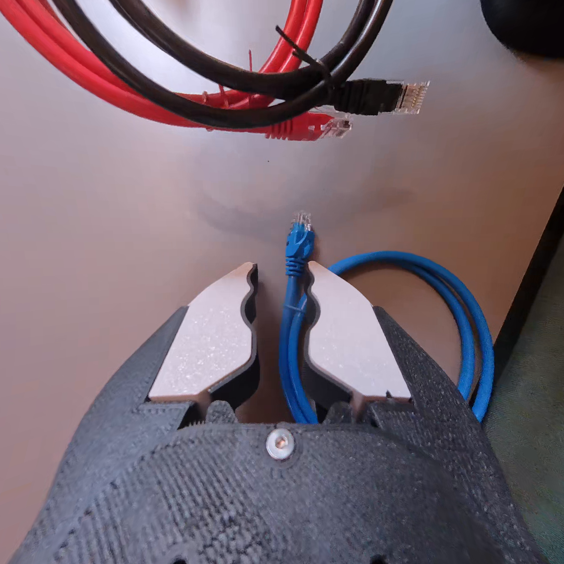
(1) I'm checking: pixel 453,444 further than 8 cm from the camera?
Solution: no
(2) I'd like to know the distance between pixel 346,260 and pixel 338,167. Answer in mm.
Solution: That's roughly 64 mm.
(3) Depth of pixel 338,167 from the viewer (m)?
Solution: Somewhere near 0.157 m.
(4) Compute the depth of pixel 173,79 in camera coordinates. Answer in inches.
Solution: That's 6.2 in.
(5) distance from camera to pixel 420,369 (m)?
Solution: About 0.070 m from the camera.
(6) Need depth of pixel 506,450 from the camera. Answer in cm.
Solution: Depth: 13.2 cm.
